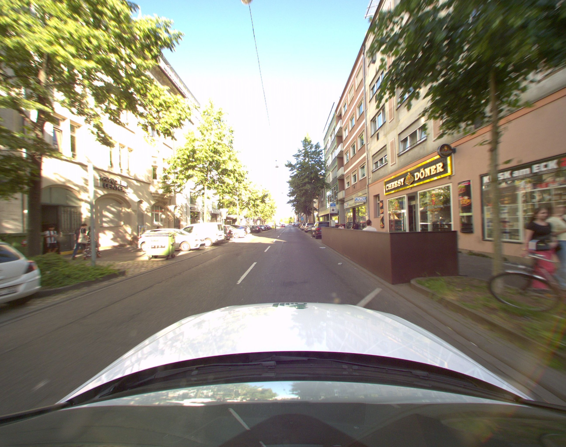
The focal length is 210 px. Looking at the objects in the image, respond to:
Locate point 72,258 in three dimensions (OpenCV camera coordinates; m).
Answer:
(-6.67, 1.13, 6.59)

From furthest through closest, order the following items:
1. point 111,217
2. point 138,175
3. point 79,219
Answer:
1. point 138,175
2. point 111,217
3. point 79,219

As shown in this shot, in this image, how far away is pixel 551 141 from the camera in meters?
5.42

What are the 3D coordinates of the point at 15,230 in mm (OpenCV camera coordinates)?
(-12273, 383, 9567)

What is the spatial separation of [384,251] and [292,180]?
78.4ft

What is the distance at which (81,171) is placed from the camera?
12767mm

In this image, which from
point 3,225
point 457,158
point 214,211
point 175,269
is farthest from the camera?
point 214,211

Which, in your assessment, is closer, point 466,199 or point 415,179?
point 466,199

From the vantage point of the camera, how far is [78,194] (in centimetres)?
1262

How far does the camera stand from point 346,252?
365 inches

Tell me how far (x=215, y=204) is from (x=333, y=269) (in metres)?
32.3

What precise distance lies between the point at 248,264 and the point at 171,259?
16.2 ft

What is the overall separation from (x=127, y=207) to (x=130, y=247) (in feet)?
11.0

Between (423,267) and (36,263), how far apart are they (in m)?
8.79

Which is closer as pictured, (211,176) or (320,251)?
(320,251)

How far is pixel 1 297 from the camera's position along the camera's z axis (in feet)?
12.8

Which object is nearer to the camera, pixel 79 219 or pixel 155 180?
pixel 79 219

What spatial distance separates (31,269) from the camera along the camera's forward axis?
4427 mm

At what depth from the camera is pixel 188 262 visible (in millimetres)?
9272

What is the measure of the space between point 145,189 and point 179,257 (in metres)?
11.1

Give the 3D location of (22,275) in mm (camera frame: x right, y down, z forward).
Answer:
(-5362, 1060, 4293)

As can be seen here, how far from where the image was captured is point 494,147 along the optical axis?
3.61m

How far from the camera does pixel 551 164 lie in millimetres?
5490
